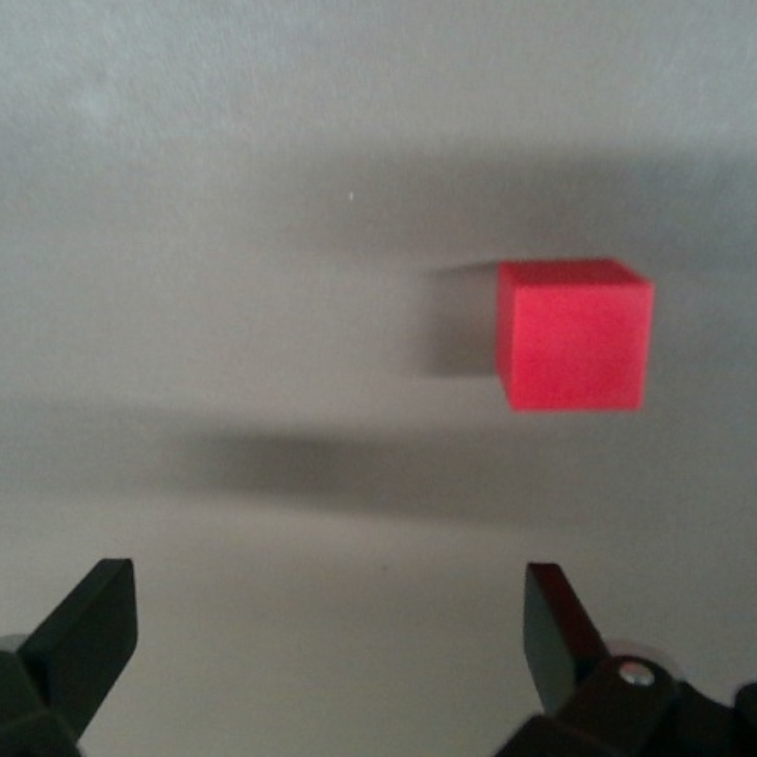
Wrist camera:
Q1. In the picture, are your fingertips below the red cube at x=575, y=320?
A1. Yes.

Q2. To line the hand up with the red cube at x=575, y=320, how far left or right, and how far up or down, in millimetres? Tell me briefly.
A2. Correction is 56 millimetres to the right and 71 millimetres up.

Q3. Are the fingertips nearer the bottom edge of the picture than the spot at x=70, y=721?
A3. No.

